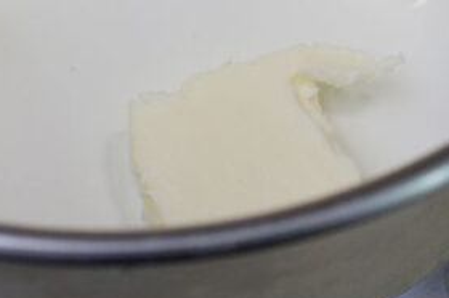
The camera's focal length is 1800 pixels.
Q1. how far is it the butter located at (x=246, y=138) to pixel (x=427, y=80)
Give it in centimeters. Digits only.
A1. 3.9

Q2. Depth reading at the butter located at (x=246, y=138)? Give it in centimeters. Digits only.
A2. 26.0

Q3. Estimate the true distance between pixel (x=316, y=178) and pixel (x=316, y=18). Give it in centimeters. Digits only.
A3. 4.1

Q4. i need the depth for pixel (x=316, y=18)
Give it in centimeters. Digits only.
A4. 29.2

Q5. Checking: how far is pixel (x=258, y=101) from my camera right now? Give it in centimeters. Digits only.
A5. 26.4

Q6. camera to pixel (x=427, y=80) distance pls
Give it in centimeters. Digits only.
A6. 28.6

Q7. What's the distance to pixel (x=316, y=178) from the camera position? Give it in centimeters. Digits only.
A7. 25.7

